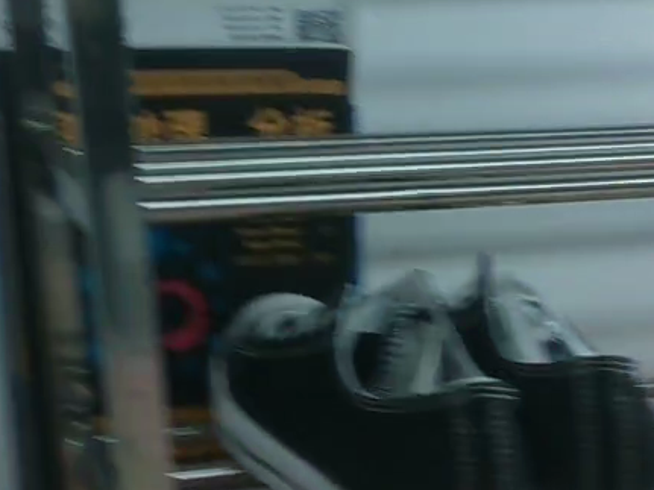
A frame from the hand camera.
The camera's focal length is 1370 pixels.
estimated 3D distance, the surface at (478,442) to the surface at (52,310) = 12.2 in
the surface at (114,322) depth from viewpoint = 19.3 in
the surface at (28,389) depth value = 29.3 in
